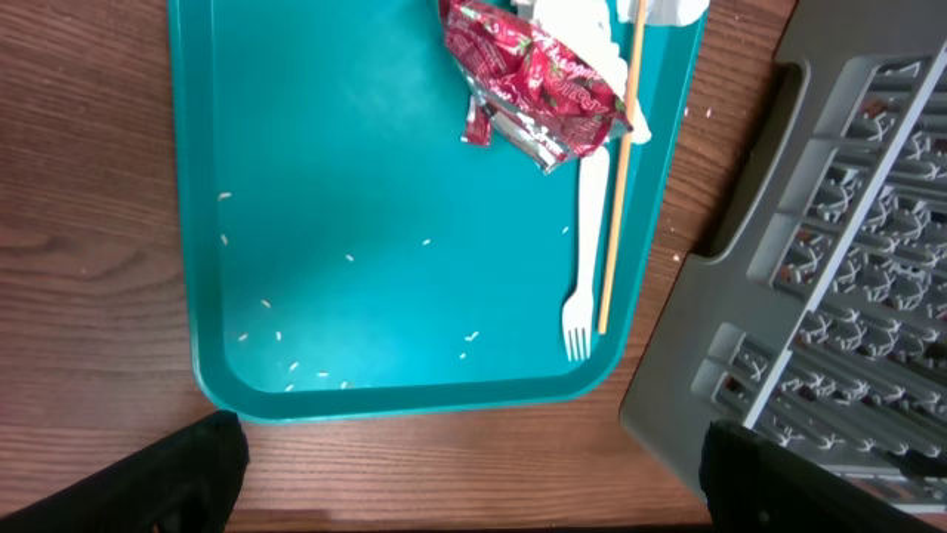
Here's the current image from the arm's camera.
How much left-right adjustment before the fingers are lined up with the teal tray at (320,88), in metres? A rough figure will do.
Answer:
left 0.09
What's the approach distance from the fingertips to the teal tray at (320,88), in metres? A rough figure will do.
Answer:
0.21
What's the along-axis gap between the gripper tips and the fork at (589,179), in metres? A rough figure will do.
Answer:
0.25
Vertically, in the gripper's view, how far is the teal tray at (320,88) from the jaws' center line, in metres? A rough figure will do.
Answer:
up 0.04
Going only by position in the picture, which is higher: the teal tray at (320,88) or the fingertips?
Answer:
the teal tray at (320,88)
